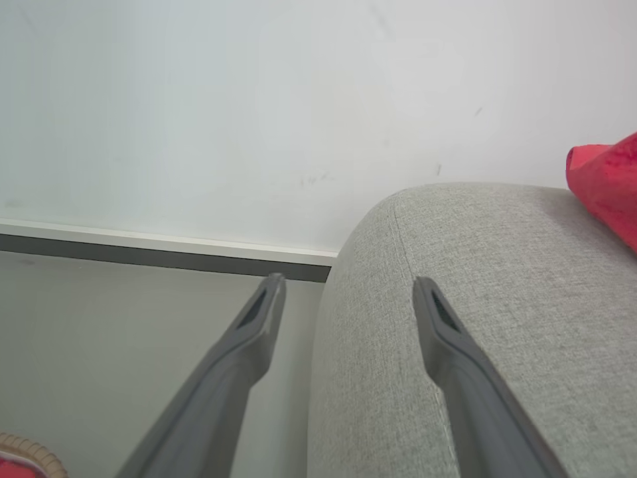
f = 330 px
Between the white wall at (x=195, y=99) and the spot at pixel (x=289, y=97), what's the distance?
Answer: Approximately 0.125 m
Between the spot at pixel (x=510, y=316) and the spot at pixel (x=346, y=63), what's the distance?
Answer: Approximately 0.395 m
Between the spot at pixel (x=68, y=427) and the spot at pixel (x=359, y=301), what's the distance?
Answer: Approximately 0.397 m
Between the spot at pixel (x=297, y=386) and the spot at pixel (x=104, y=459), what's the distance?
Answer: Approximately 0.228 m
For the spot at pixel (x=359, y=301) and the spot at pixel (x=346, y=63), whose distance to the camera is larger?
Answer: The spot at pixel (x=346, y=63)
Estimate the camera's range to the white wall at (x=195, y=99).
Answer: Approximately 0.465 m
